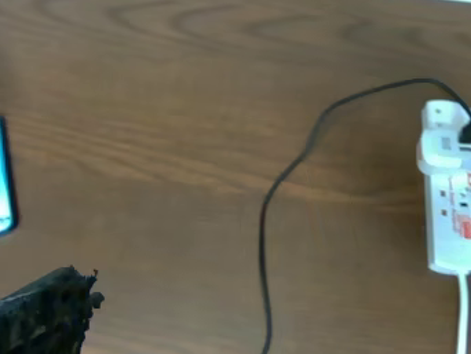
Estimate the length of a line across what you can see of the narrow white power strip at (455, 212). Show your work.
Actual size ~ 27.3 cm
Edge pixels: (447, 101), (466, 348)
Apparent size = sqrt((466 - 447)**2 + (348 - 101)**2) = 248 px
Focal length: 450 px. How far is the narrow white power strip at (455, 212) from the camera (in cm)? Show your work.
Distance from the camera = focal length * actual size / apparent size = 450 * 27.3 / 248 = 49.5 cm
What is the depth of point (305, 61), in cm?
60.8
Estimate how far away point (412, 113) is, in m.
0.571
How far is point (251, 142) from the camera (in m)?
0.546
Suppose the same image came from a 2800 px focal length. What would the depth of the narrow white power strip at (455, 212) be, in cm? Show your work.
Distance from the camera = focal length * actual size / apparent size = 2800 * 27.3 / 248 = 308.2 cm
